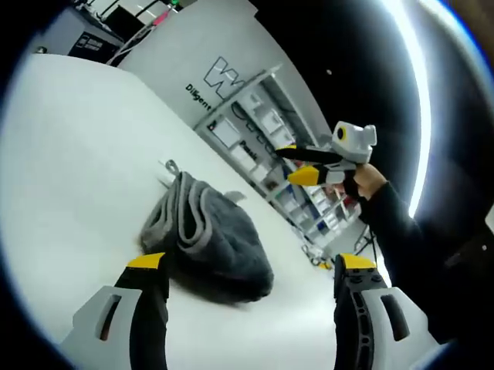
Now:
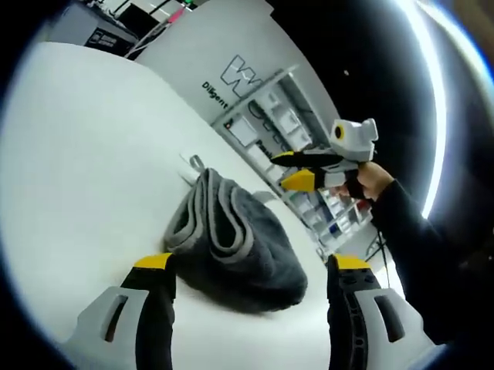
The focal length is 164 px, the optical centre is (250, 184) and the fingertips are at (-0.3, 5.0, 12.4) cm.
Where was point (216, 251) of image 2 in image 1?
[182, 243]
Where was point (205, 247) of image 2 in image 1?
[174, 240]
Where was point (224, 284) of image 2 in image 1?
[192, 273]
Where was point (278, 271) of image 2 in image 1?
[239, 262]
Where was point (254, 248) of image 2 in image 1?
[212, 240]
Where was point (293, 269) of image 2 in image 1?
[255, 261]
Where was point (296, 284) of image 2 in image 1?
[261, 275]
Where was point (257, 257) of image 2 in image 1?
[214, 247]
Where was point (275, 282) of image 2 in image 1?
[238, 272]
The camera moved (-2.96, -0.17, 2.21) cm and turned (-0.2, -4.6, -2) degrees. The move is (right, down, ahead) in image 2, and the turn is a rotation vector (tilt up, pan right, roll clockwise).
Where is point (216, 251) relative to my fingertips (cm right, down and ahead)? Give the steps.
In image 1: (182, 243)
Lens distortion: too large to triangulate
Depth ≈ 13.3 cm
Right of the camera ≈ -2.9 cm
Down from the camera ≈ 5.8 cm
Offset = (right, down, depth) − fingertips = (-2.9, 5.8, 13.3) − (-0.3, 5.0, 12.4) = (-2.6, 0.8, 0.9) cm
Between the fingers? maybe
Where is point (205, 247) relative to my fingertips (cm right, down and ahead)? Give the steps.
In image 1: (174, 240)
Lens distortion: too large to triangulate
Depth ≈ 13.6 cm
Right of the camera ≈ -4.0 cm
Down from the camera ≈ 5.6 cm
Offset = (right, down, depth) − fingertips = (-4.0, 5.6, 13.6) − (-0.3, 5.0, 12.4) = (-3.7, 0.6, 1.2) cm
Between the fingers? maybe
